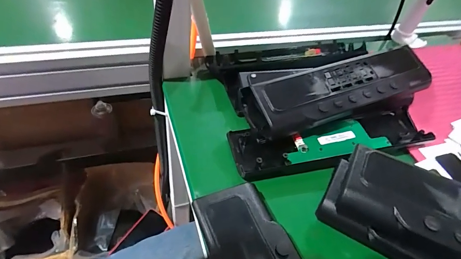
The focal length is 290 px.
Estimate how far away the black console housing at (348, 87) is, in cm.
36.2
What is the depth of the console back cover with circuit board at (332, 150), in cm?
35.3
